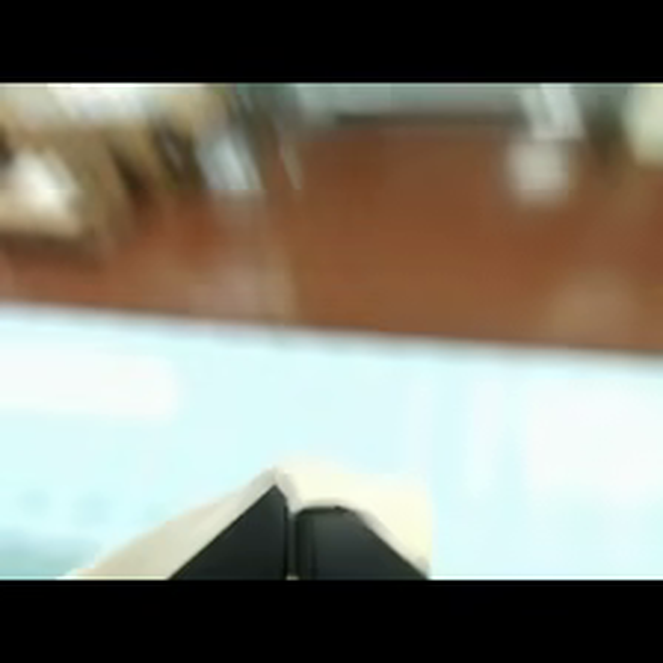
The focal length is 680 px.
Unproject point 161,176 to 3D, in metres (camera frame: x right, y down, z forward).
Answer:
(-0.417, -0.635, 2.239)

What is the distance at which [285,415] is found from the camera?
2.765ft

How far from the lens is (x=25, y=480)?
81.8 cm

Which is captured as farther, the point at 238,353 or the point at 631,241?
the point at 631,241

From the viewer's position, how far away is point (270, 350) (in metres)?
0.919

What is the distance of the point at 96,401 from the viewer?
2.927ft

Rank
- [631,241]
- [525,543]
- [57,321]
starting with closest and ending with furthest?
[525,543] → [57,321] → [631,241]

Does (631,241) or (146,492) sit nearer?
(146,492)

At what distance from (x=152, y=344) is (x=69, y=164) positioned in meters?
1.323

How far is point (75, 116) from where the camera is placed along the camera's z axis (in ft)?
6.494

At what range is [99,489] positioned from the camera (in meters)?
0.798

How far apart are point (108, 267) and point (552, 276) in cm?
126.6

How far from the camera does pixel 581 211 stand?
6.366 ft

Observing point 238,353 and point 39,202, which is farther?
point 39,202

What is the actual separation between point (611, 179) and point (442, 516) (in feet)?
5.501

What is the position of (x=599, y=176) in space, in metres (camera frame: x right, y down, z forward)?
(0.936, -0.578, 2.046)

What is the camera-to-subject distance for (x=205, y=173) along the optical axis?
7.670 ft

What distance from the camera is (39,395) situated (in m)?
0.908

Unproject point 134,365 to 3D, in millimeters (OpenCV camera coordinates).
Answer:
(-210, -4, 930)

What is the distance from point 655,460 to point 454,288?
108.4 cm

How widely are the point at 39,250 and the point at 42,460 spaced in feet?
4.814

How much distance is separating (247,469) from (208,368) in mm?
174

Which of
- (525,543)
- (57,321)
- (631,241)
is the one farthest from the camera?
(631,241)
